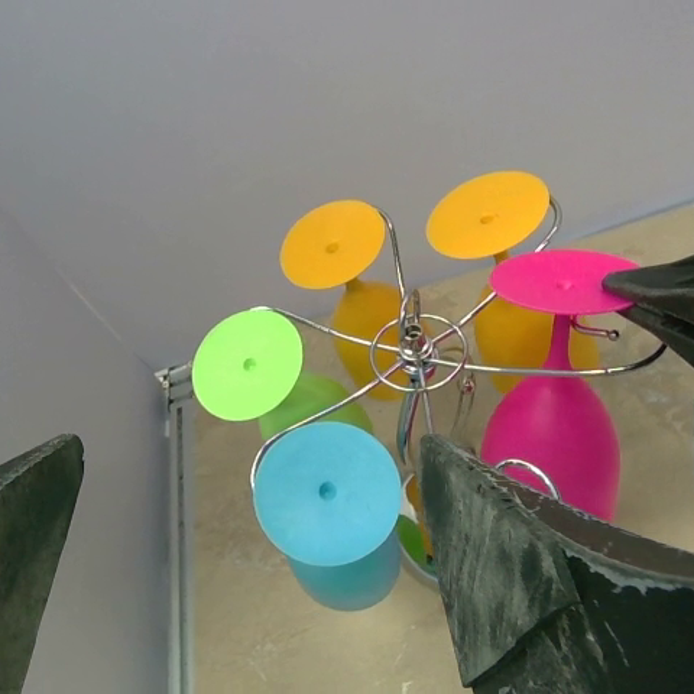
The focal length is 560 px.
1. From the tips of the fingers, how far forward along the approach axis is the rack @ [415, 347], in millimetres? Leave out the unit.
136
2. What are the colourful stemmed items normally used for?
drinking
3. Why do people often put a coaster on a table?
A coaster protects the table from moisture and heat marks.
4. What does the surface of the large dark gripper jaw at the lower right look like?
It is scuffed and streaked, with pale worn patches.
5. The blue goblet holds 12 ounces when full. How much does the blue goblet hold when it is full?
The blue goblet holds 12 ounces.
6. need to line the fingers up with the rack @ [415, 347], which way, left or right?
right
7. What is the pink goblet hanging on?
a metal wire rack
